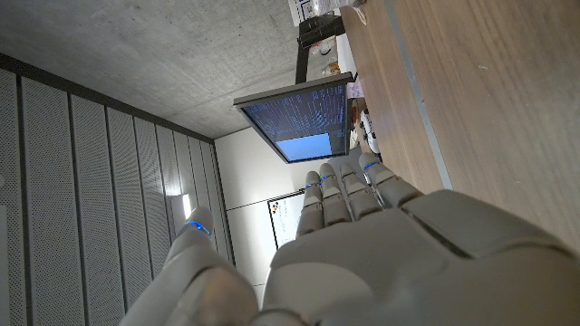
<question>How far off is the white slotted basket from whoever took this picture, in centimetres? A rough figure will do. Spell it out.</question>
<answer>not in frame</answer>
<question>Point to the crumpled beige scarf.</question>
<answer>can't see any crumpled beige scarf</answer>
